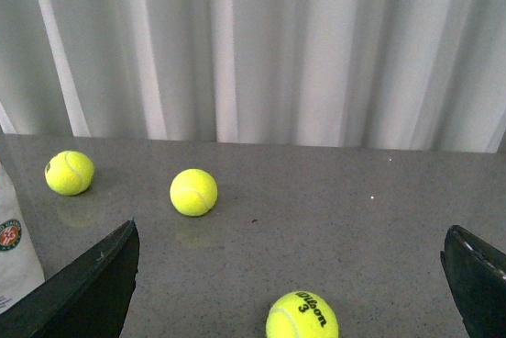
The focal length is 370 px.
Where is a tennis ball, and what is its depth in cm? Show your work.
Pixel: (302, 326)
Edge pixels: (266, 329), (337, 329)
Apparent span = 337 − 266 = 71 px
Actual span ≈ 6.5 cm
Depth = focal length × actual span ÷ apparent span = 370 × 6.5 ÷ 71 = 33.9 cm
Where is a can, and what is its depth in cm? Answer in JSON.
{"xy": [1, 266], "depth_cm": 31.4}
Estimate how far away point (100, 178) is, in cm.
61.3
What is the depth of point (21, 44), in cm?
66.8
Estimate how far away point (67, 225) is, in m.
0.51
